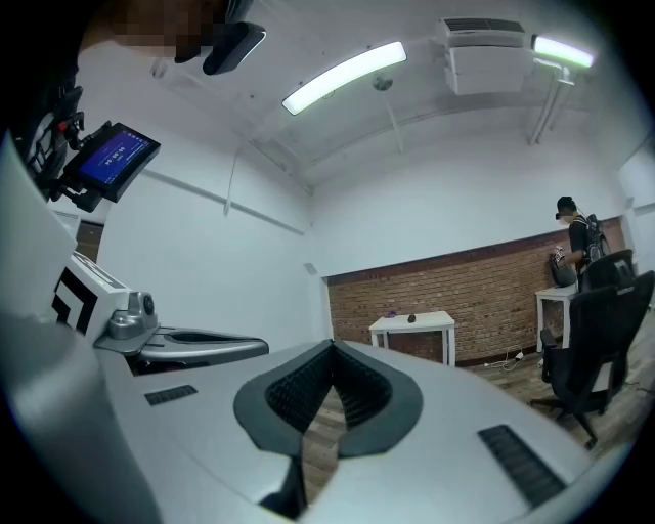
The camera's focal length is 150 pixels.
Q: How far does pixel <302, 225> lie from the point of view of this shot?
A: 2.42 m
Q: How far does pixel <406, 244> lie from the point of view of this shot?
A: 1.83 m
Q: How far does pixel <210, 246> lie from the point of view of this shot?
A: 1.20 m
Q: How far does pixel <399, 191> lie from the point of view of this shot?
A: 1.94 m
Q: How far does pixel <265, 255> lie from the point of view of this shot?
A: 1.75 m
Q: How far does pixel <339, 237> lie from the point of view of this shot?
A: 2.34 m
